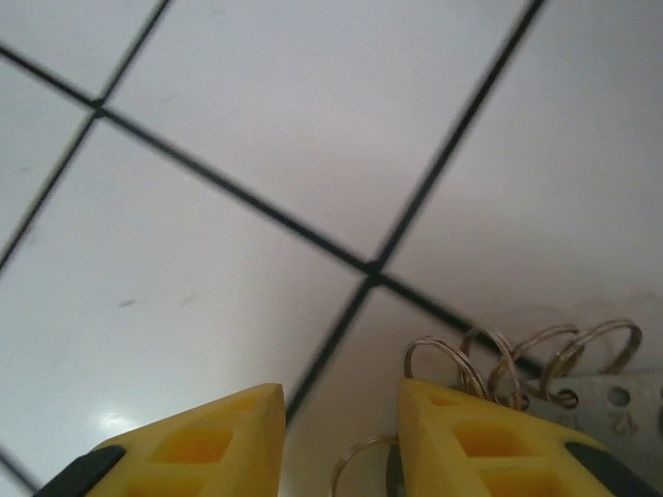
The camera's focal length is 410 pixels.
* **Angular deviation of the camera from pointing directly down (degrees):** 14
